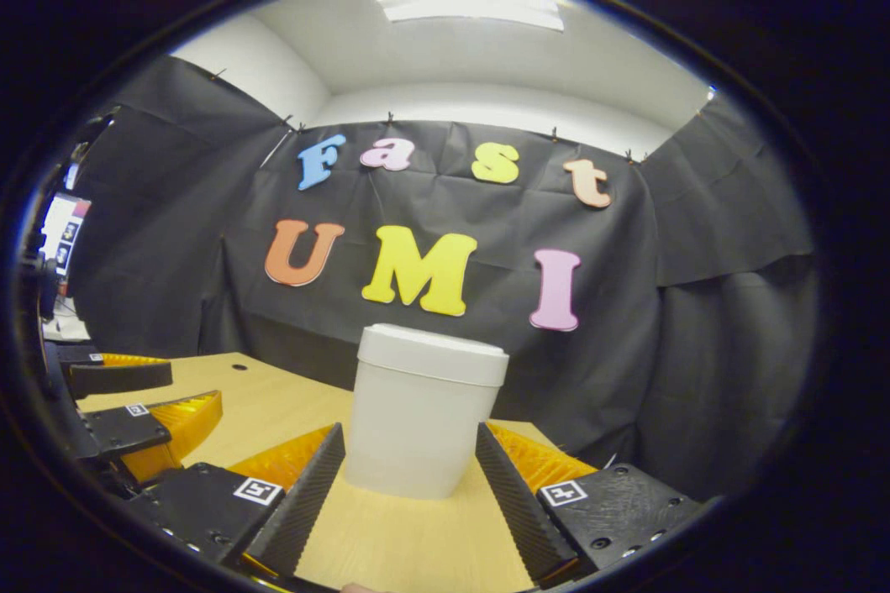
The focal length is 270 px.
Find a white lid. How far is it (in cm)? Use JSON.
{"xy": [407, 349], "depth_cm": 30.8}
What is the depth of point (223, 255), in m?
0.918
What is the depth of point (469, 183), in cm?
91.8
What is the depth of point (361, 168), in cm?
96.9
